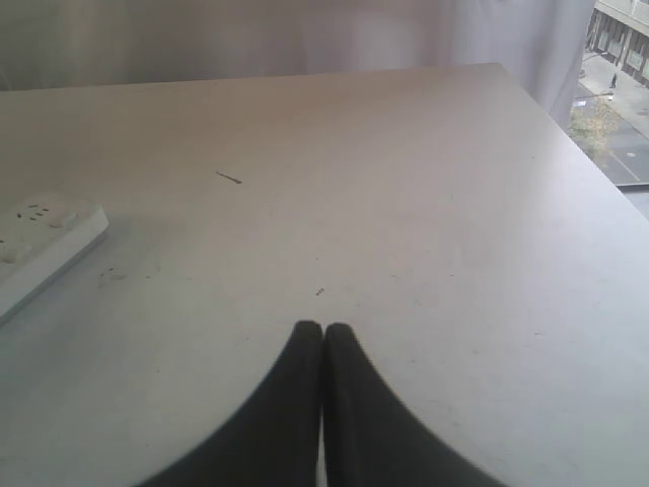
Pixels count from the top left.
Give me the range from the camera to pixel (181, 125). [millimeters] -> around 583 mm
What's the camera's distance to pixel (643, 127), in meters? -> around 2.147 m
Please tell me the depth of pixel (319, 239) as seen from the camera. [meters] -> around 0.391 m
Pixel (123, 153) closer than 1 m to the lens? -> yes
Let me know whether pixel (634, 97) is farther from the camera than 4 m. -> no
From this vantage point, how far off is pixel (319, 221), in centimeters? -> around 40.9 cm
